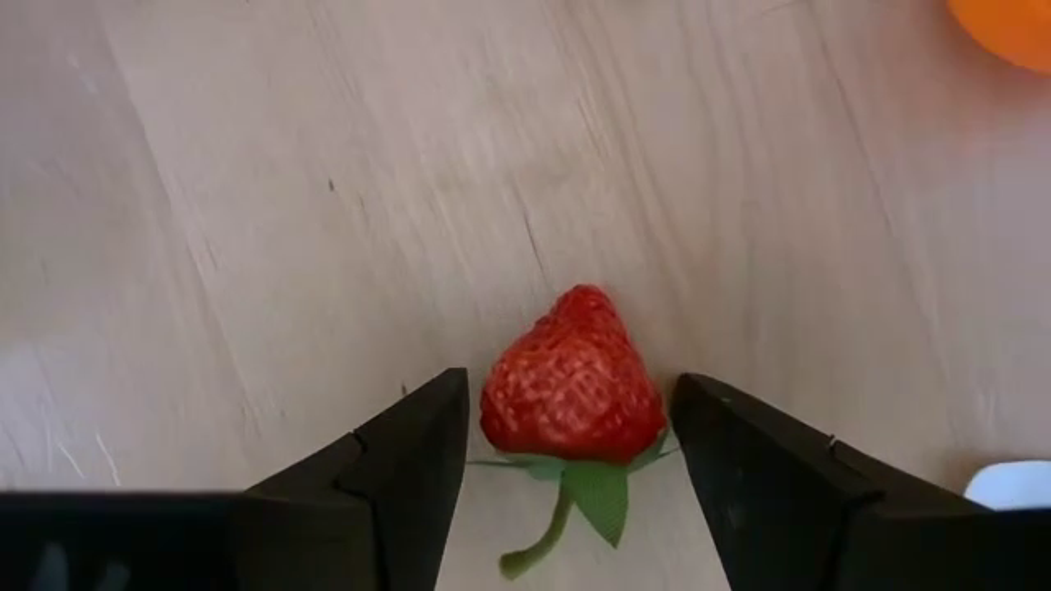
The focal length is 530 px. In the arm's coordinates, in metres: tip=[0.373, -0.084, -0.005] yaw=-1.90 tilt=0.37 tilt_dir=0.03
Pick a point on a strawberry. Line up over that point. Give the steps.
Strawberry: at (572, 396)
Going straight down, the gripper lands at: (579, 393)
Error right in the image ~ 0.001 m
Error up in the image ~ 0.004 m
Image right, in the arm's axes = (cos(yaw), sin(yaw)) = (cos(-1.90), sin(-1.90)) = (-0.323, -0.946)
Image up, in the arm's axes = (-sin(yaw), cos(yaw)) = (0.946, -0.323)
Move = error right * image right + error up * image up = 0.001 * (-0.323, -0.946) + 0.004 * (0.946, -0.323) = (0.003, -0.002) m
Target = tip + move = (0.373, -0.084) + (0.003, -0.002) = (0.376, -0.086) m
Distance to move = sqrt(0.003**2 + (-0.002)**2) = 0.004 m
Already lined up (within 0.02 m)? 0.004 < 0.02, so yes
